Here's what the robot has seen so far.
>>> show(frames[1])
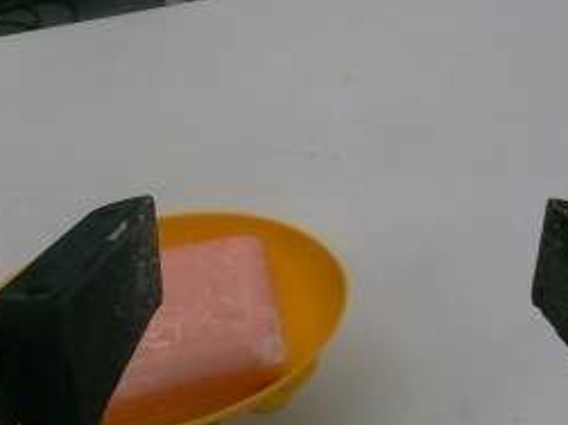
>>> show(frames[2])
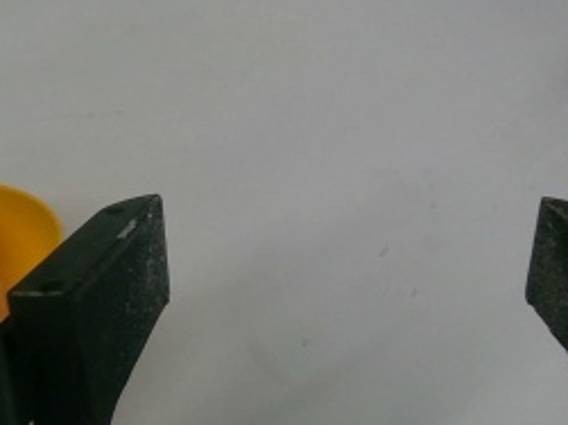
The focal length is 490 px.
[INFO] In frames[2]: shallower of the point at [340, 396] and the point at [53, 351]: the point at [53, 351]
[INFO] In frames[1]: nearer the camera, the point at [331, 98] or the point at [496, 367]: the point at [496, 367]
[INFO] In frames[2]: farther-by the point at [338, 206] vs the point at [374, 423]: 5cm
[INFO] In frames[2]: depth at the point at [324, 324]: 20cm
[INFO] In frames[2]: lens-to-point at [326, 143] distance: 25cm
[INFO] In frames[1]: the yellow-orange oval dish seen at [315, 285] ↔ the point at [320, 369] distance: 5cm
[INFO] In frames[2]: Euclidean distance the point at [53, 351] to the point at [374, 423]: 14cm
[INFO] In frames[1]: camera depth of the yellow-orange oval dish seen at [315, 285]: 18cm
